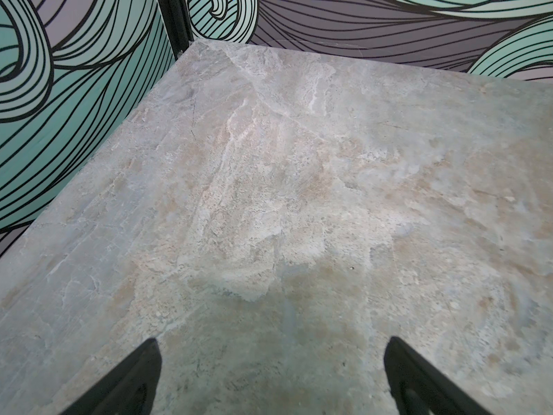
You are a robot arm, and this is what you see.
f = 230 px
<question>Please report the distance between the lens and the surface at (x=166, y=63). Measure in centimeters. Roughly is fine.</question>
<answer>39 cm</answer>
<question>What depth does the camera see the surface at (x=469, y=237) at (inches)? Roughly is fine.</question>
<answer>7 in</answer>
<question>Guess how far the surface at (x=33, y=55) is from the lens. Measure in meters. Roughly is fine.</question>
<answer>0.22 m</answer>
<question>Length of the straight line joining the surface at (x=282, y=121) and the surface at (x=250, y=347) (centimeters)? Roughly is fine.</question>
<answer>21 cm</answer>
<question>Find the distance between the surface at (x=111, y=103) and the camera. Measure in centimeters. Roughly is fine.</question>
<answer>30 cm</answer>
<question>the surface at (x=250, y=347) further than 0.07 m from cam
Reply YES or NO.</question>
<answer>YES</answer>
